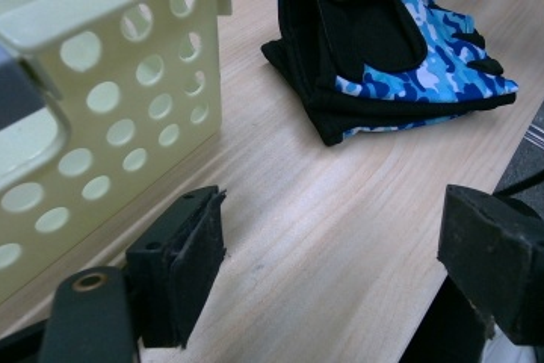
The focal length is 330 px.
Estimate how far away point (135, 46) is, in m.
0.085
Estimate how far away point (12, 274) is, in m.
0.101
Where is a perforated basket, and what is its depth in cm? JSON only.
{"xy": [118, 56], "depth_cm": 8.3}
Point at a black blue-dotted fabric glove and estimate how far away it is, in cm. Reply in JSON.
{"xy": [386, 64], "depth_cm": 15.8}
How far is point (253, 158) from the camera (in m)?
0.148
